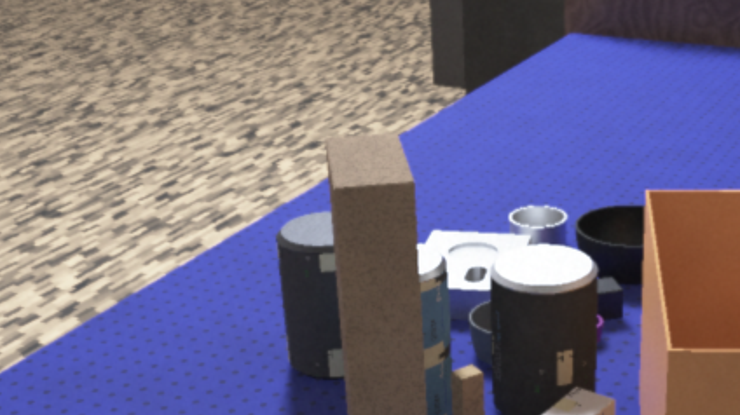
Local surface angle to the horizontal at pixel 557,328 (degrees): 90
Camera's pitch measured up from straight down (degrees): 69
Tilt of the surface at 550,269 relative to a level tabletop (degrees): 0
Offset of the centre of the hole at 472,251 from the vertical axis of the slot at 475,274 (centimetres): 5
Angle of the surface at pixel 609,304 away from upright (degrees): 0
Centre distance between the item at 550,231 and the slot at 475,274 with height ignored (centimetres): 14
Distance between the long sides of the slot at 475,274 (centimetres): 2
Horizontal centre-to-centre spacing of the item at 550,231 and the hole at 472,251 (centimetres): 10
